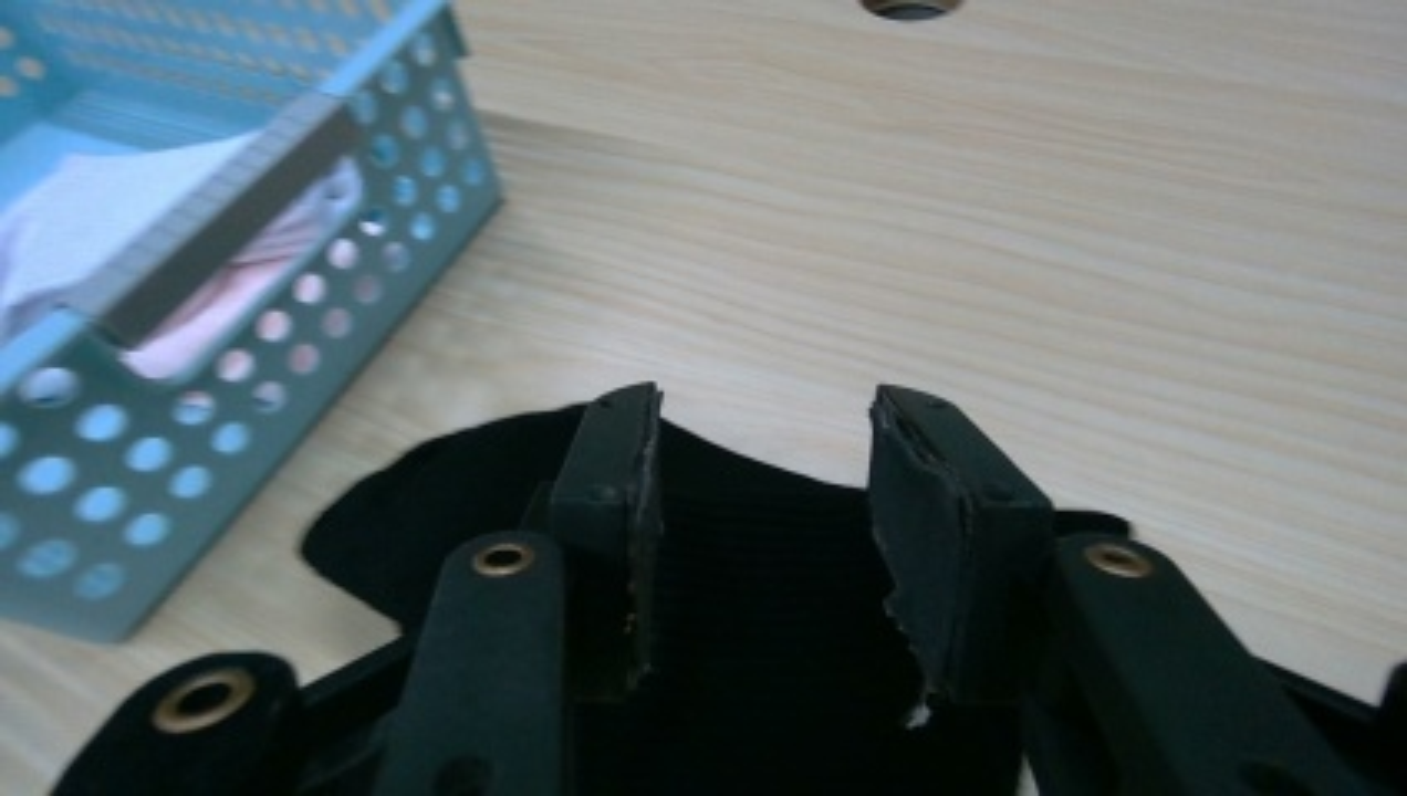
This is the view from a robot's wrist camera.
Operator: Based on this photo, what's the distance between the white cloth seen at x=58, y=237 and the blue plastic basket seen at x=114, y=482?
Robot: Close to 14.1 cm.
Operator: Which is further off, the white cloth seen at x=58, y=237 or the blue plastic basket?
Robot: I think the white cloth.
